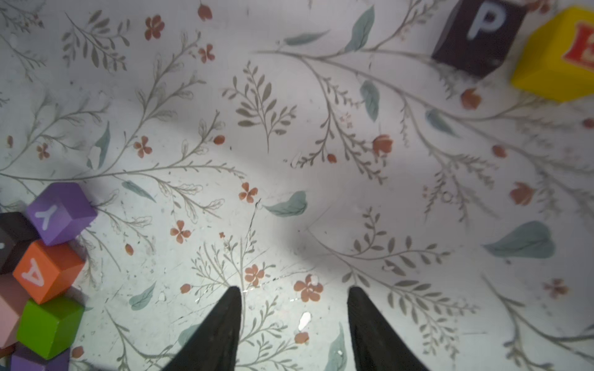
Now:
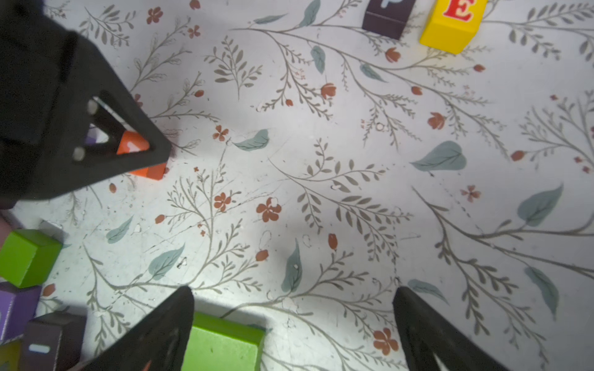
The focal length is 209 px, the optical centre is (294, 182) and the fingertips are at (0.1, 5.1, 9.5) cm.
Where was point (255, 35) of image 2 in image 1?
[287, 61]
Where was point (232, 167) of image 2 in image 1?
[263, 236]
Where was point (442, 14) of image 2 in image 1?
[561, 56]
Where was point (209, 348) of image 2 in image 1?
out of view
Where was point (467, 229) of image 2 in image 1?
[545, 329]
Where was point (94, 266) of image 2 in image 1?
[120, 332]
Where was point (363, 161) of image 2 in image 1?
[424, 240]
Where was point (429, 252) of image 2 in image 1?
[496, 351]
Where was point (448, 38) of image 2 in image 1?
[559, 84]
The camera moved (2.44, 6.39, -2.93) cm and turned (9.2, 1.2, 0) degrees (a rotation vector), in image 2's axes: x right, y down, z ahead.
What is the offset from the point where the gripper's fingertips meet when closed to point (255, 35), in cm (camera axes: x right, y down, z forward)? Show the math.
Match in image 1: (287, 61)
Lens distortion: small
With the camera's turn undone = (287, 61) rotated by (-9.2, -1.2, 0) degrees = (283, 102)
Disparity in y = 102 - 35 = 67 px
Pixels from centre = 102 - 182 = -80 px
Depth = (focal length × move down - pixels from centre × move ahead) / disparity = (209 × 6.39 - (-80) × (-2.93)) / 67 = (1335.51 - 234.4) / 67 = 1101.11 / 67 = 16.4 cm
Right of the camera ≈ -3.1 cm
Down from the camera ≈ -10.9 cm
From the fingertips = (right, down, depth) - fingertips = (-3.1, -10.9, 16.4) - (0.1, 5.1, 9.5) = (-3.2, -16.0, 6.9) cm
If I closed now, would that point be between the fingertips? no
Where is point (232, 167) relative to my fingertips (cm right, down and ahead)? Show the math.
Match in image 1: (263, 236)
Lens distortion: small
With the camera's turn undone = (263, 236) rotated by (-9.2, -1.2, 0) degrees = (257, 274)
Disparity in y = 274 - 167 = 107 px
Pixels from centre = 274 - 182 = 92 px
Depth = (focal length × move down - pixels from centre × move ahead) / disparity = (209 × 6.39 - 92 × (-2.93)) / 107 = (1335.51 - (-269.56)) / 107 = 1605.07 / 107 = 15.0 cm
Right of the camera = (x - centre x) × depth / focal length = (232 - 294) × 15.0 / 209 = -4.4 cm
Down from the camera = (y - centre y) × depth / focal length = (167 - 182) × 15.0 / 209 = -1.1 cm
From the fingertips = (right, down, depth) - fingertips = (-4.4, -1.1, 15.0) - (0.1, 5.1, 9.5) = (-4.5, -6.2, 5.5) cm
If I closed now, would that point be between the fingertips? no
